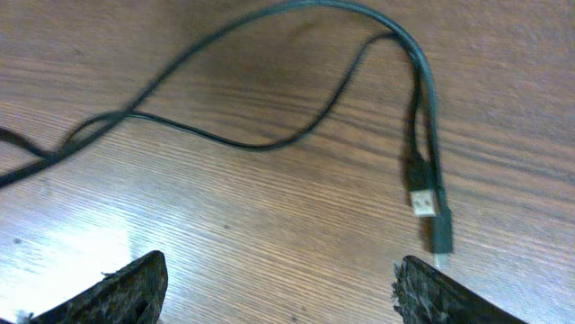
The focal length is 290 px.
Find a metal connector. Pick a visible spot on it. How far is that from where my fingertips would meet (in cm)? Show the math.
Where the fingertips would meet: at (284, 268), depth ≈ 9.5 cm
Metal connector: at (424, 202), depth ≈ 16.1 cm
Forward = object depth - fingertip depth = 16.1 - 9.5 = 6.6 cm
Right of the fingertips ≈ 7.8 cm
Down from the fingertips ≈ -1.2 cm
Straight-line distance = √(forward² + right² + down²) = √(6.6² + 7.8² + (-1.2)²) = 10.3 cm
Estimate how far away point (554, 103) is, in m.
0.148
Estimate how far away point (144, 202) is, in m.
0.206
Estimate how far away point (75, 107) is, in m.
0.224
